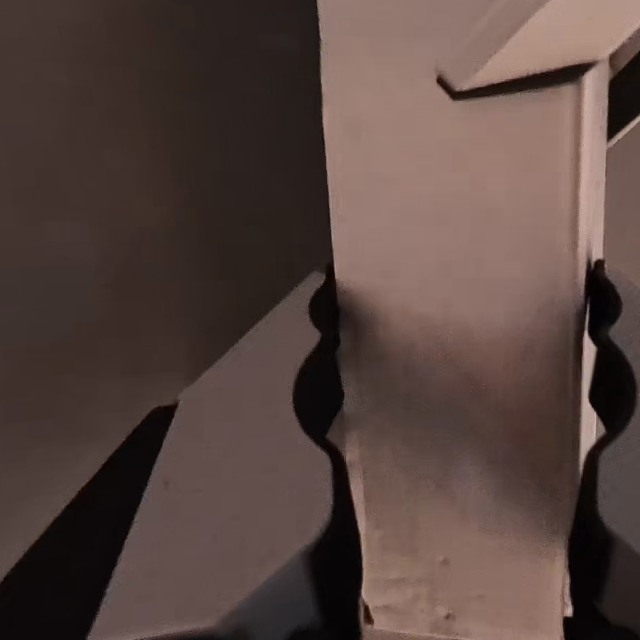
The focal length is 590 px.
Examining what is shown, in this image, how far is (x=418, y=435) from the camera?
0.407 ft

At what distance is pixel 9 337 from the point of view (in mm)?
160

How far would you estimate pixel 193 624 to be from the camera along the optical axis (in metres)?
0.07

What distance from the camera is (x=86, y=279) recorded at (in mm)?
166

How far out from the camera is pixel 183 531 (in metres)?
0.08

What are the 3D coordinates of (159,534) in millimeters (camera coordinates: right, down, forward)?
(-18, 26, 79)

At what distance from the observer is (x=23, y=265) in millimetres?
160

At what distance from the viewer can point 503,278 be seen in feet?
0.37

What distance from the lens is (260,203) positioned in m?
0.18

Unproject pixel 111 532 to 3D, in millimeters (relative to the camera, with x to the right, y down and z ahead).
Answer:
(-23, 26, 81)

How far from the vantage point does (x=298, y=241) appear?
0.19 metres
